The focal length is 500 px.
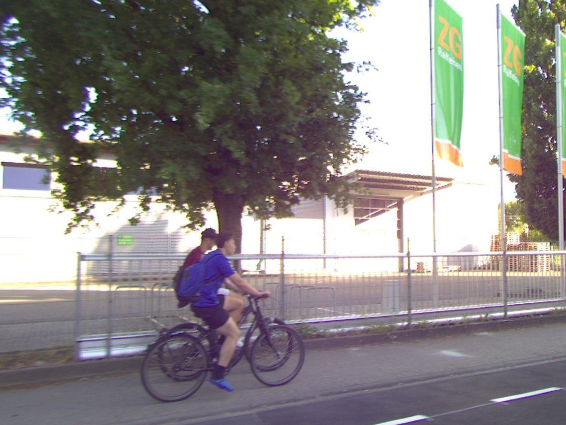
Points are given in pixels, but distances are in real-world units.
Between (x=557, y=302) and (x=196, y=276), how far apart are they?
8.99 metres

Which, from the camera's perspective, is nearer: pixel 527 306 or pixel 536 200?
pixel 527 306

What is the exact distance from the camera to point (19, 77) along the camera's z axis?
360 inches

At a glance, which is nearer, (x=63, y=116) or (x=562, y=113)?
(x=63, y=116)

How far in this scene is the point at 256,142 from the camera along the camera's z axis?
7925mm

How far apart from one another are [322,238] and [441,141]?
2129cm

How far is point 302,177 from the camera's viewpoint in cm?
855

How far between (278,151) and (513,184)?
12.9 meters

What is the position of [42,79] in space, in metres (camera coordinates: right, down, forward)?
(-3.61, -1.94, 8.40)

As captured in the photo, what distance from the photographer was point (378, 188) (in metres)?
33.3

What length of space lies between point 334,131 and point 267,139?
1.61m

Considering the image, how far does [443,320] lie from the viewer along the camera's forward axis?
30.0 feet

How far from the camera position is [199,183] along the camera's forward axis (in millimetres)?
8891

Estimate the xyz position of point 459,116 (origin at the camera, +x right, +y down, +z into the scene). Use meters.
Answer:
(4.11, -2.17, 11.35)

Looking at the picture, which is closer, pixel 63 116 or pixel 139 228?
pixel 63 116

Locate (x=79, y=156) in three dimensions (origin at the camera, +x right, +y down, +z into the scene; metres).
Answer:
(-3.80, -1.01, 10.32)

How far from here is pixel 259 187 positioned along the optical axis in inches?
347

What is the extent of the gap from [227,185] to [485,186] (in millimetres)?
33611

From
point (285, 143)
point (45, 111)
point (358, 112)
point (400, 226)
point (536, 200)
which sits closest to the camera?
point (358, 112)

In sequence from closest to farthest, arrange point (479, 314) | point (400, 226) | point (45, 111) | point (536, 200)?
1. point (45, 111)
2. point (479, 314)
3. point (536, 200)
4. point (400, 226)

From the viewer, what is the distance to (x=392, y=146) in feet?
111

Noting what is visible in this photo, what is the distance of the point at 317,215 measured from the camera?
31618mm

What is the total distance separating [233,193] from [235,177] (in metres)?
0.67
